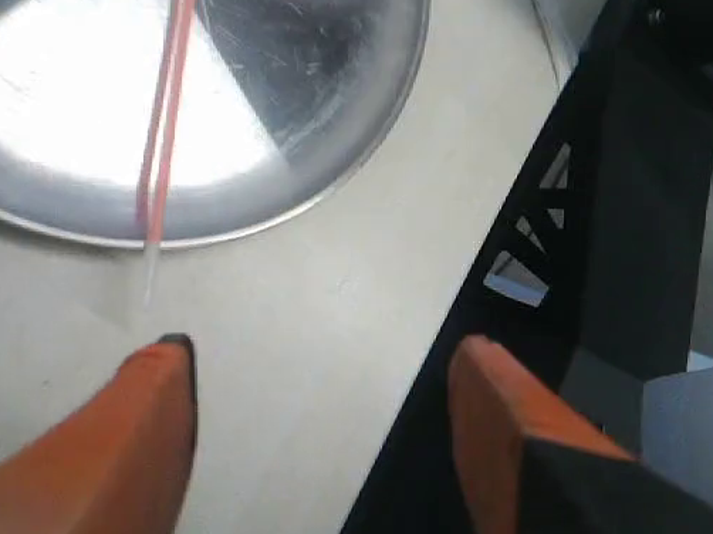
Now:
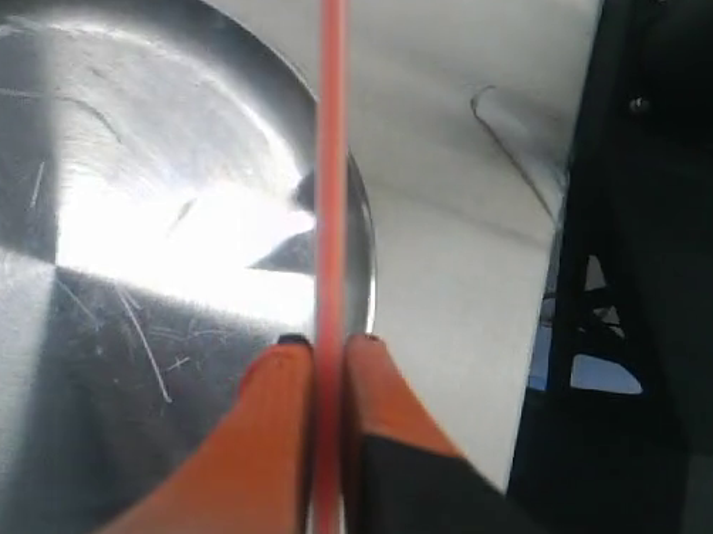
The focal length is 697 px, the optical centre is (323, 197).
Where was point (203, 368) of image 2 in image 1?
[253, 81]
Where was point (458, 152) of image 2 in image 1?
[502, 1]
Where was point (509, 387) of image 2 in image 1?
[486, 205]
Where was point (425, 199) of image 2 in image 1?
[466, 27]
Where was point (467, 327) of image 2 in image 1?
[469, 144]
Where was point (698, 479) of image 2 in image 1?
[574, 373]
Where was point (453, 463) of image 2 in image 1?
on the gripper
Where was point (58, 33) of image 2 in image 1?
out of view
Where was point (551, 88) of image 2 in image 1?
out of view
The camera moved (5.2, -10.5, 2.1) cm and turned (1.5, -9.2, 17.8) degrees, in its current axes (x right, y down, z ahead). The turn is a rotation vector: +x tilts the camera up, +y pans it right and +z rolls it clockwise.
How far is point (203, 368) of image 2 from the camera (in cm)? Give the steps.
Same point in image 1: (253, 81)
Lens distortion: small
Corrected for the turn = (253, 81) rotated by (-1.5, 9.2, -17.8) degrees = (334, 110)
Parallax in y = 110 - 368 = -258 px
Pixels from centre = 110 - 197 = -87 px
Depth = (focal length · move down - pixels from centre · move ahead) / parallax = (697 · (-10.5) - (-87) · 2.1) / (-258) = (-7318.5 - (-182.7)) / (-258) = -7135.8 / (-258) = 27.7 cm
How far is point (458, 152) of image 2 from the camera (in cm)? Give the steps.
Same point in image 1: (502, 1)
Lens distortion: small
Corrected for the turn = (502, 1) rotated by (-1.5, 9.2, -17.8) degrees = (553, -53)
Parallax in y = -53 - 152 = -205 px
Pixels from centre = -53 - 197 = -250 px
Depth = (focal length · move down - pixels from centre · move ahead) / parallax = (697 · (-10.5) - (-250) · 2.1) / (-205) = (-7318.5 - (-525)) / (-205) = -6793.5 / (-205) = 33.1 cm
